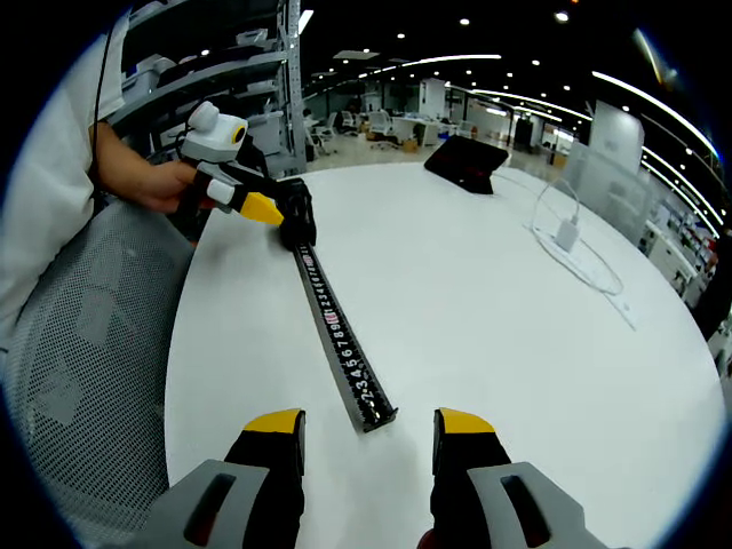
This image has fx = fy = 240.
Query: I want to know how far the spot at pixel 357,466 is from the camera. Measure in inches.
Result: 5.1
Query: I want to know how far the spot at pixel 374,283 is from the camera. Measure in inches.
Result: 10.1
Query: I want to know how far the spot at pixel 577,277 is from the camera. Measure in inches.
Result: 10.6
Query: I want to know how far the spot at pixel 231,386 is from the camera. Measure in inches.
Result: 6.5
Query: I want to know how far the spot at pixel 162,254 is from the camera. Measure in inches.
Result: 10.6
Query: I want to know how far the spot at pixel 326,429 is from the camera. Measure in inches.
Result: 5.8
